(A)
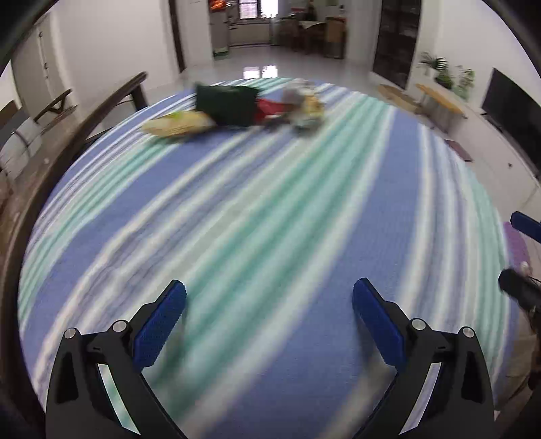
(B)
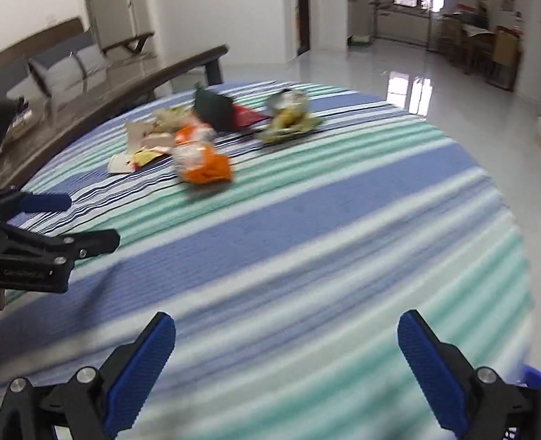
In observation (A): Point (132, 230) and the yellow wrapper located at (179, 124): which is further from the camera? I'd go with the yellow wrapper located at (179, 124).
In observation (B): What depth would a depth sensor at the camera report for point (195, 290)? Close to 17.6 cm.
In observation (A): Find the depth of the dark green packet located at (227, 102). 19.2 cm.
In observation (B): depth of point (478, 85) That's 242.9 cm.
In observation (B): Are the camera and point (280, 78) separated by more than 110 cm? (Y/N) Y
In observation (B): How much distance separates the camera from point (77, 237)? I'd estimate 16.2 cm.
